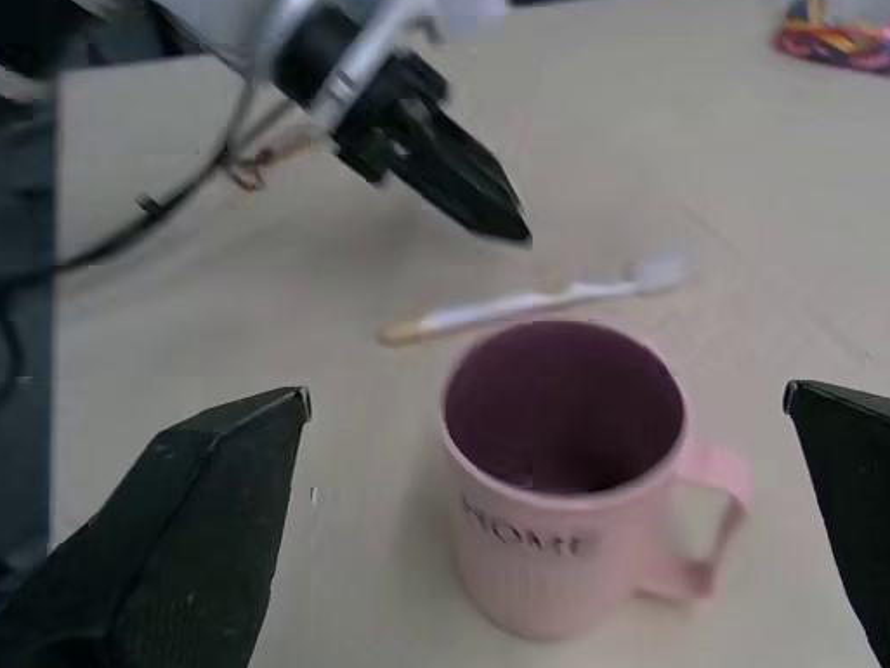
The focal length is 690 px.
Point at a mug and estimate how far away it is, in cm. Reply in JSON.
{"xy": [569, 443], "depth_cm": 27.1}
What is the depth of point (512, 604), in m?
0.241
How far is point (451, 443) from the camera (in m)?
0.198
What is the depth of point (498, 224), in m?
0.336
